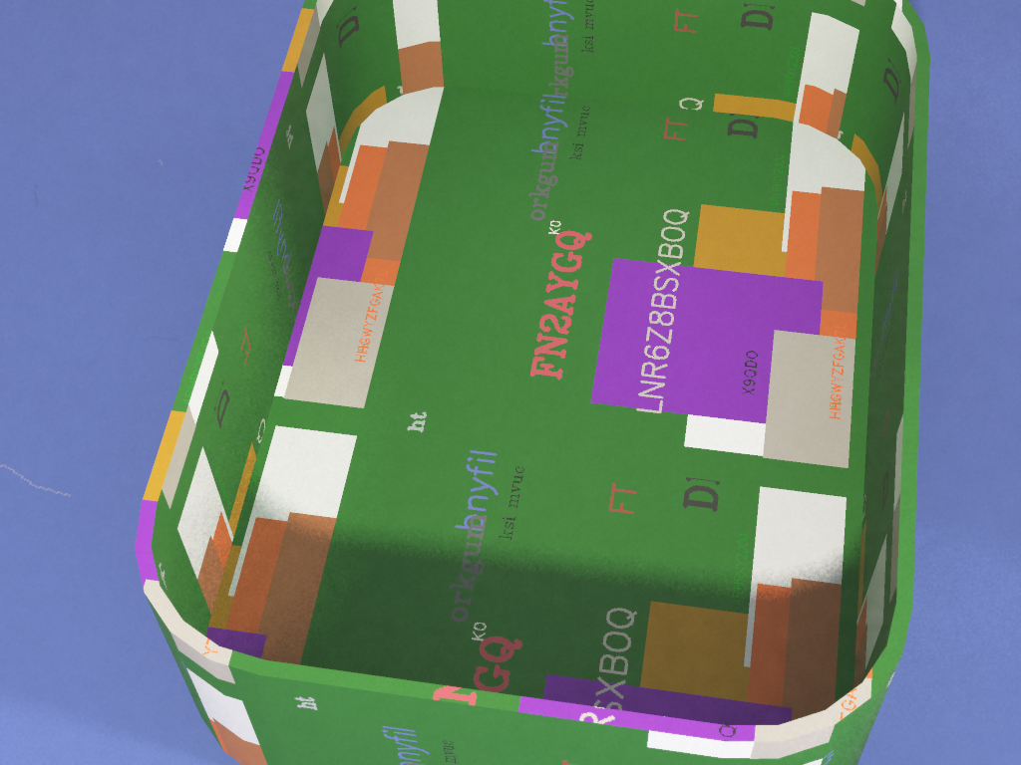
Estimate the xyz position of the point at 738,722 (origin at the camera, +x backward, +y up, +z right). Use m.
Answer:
(-0.321, -0.065, 0.044)

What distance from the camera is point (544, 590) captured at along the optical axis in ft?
1.109

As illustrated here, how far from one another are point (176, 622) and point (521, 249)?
141mm

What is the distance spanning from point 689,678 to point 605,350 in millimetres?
80

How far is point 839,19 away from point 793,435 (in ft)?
0.313

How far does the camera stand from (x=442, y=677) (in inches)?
12.92

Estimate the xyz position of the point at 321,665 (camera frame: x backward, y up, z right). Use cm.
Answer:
(-33.0, -5.6, -3.7)

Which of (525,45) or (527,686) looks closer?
(527,686)

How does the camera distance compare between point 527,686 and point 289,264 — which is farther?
point 289,264

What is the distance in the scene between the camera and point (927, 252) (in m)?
0.387

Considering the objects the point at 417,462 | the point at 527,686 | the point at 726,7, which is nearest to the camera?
the point at 527,686

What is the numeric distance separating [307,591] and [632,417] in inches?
3.10

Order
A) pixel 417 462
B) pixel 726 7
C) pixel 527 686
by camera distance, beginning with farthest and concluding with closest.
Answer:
pixel 726 7 → pixel 417 462 → pixel 527 686

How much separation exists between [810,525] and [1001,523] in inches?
1.59

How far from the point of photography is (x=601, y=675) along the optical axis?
327 mm

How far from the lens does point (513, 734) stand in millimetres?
278

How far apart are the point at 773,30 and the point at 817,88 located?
20 millimetres

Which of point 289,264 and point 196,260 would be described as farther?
point 196,260

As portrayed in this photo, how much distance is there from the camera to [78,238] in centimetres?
39.6

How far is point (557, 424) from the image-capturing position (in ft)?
1.181

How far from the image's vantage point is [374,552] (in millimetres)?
344

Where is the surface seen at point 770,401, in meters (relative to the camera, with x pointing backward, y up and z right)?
(-0.362, -0.004, 0.056)

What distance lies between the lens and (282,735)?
0.296 m
